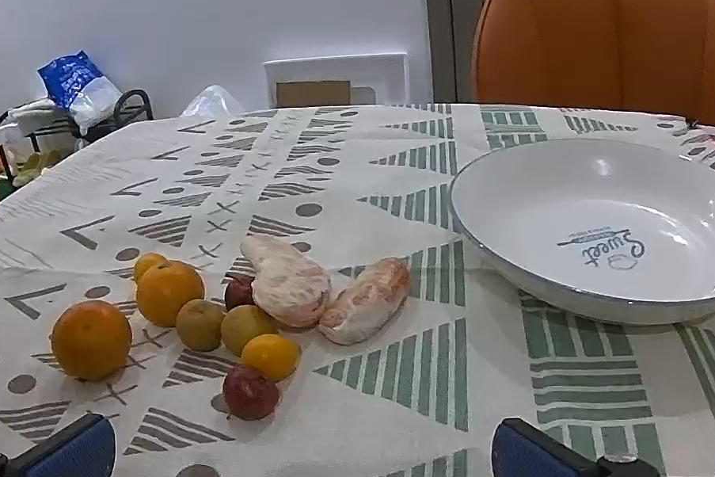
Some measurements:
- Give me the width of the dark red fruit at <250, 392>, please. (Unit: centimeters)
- That'd be about 2.6 cm.
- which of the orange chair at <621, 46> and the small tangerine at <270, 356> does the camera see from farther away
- The orange chair is further away.
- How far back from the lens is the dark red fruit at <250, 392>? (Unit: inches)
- Roughly 10.0 in from the viewpoint.
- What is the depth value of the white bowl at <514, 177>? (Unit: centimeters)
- Maybe 38.0 cm.
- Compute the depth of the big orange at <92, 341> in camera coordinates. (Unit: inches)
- About 11.3 in from the camera.
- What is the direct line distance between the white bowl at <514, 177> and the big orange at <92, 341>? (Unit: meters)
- They're about 0.285 m apart.
